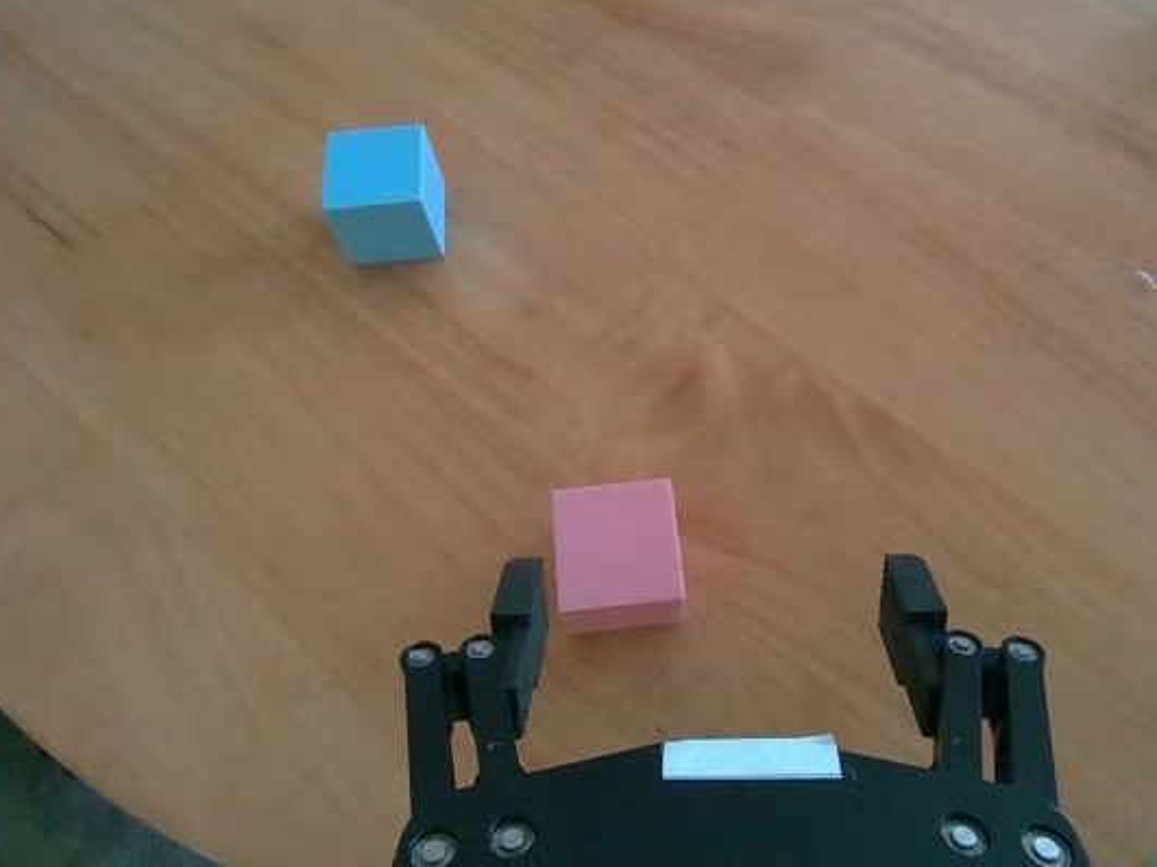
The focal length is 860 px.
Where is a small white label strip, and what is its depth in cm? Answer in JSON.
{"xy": [798, 756], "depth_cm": 10.6}
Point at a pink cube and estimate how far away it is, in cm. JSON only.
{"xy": [619, 578], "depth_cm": 20.2}
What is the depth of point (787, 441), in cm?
24.7
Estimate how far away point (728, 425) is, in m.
0.249
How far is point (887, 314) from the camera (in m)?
0.266
